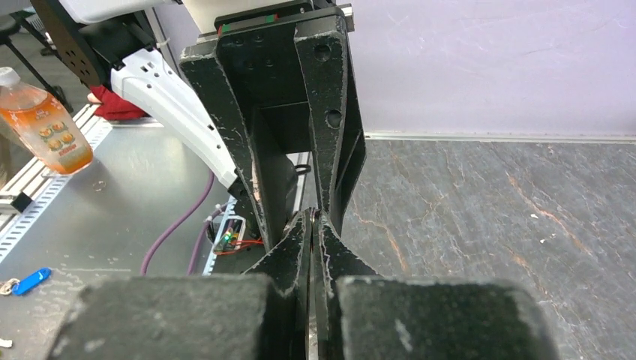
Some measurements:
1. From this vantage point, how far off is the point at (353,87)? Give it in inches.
6.7in
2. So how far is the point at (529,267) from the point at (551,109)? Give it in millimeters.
385mm
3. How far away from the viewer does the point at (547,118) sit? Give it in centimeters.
68.0cm
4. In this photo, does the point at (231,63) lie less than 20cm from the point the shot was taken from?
yes
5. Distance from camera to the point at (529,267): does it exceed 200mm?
yes
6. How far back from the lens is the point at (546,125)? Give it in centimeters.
69.2cm
